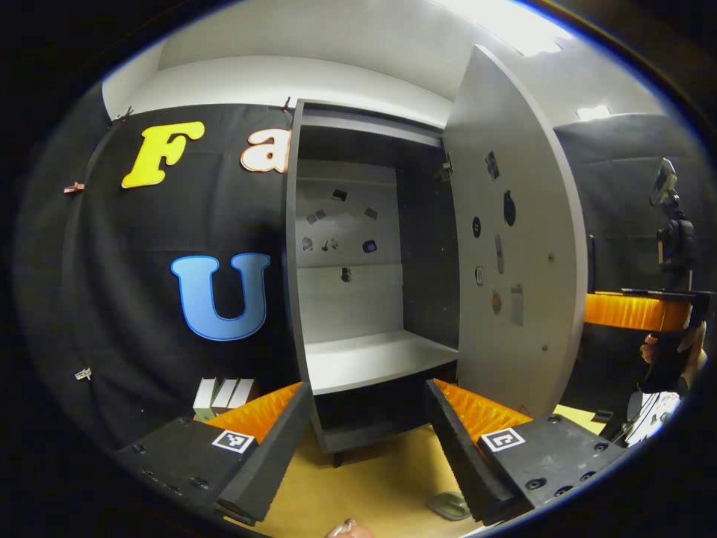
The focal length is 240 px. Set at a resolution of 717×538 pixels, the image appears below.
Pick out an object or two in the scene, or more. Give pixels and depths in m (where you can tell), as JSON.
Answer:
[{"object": "white shelf", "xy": [376, 358], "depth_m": 0.516}, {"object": "grey cabinet", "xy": [369, 299], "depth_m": 0.720}, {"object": "wooden table", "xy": [376, 477]}]

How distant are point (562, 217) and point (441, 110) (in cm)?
156.9

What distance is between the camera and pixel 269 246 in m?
0.747

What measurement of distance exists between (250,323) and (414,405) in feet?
1.879

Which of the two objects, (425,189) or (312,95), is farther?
(312,95)

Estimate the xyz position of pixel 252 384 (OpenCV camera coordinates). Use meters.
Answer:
(-0.264, 0.321, 0.486)

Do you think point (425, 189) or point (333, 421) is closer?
point (333, 421)

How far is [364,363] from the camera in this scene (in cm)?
49.0

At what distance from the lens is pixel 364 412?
1.700 feet

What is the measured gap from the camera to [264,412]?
0.328 feet

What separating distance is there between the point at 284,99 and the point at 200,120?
38.2cm

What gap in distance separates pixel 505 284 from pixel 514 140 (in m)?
0.312

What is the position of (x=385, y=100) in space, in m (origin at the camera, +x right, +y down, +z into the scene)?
(0.147, -1.150, 1.092)

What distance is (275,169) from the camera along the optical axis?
29.98 inches

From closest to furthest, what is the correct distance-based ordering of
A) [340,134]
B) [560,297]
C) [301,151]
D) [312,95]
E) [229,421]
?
[229,421]
[560,297]
[340,134]
[301,151]
[312,95]

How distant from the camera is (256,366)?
701 mm

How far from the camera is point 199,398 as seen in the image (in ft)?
1.244

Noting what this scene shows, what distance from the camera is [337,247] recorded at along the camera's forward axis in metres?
0.695
